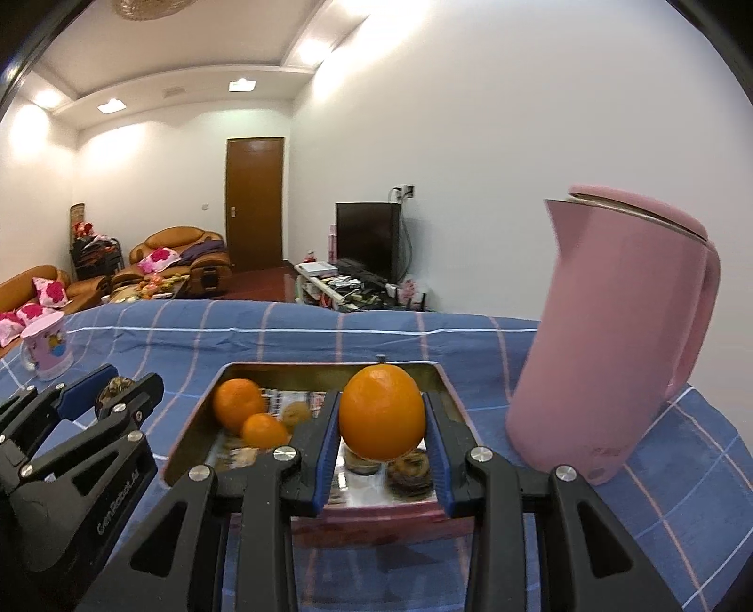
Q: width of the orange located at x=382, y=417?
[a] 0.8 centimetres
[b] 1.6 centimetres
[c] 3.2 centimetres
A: c
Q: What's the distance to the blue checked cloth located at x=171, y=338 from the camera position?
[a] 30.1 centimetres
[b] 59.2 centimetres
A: a
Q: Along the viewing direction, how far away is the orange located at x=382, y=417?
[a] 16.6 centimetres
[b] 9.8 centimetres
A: b
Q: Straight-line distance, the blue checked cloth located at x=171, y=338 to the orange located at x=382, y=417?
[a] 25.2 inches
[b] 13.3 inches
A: b
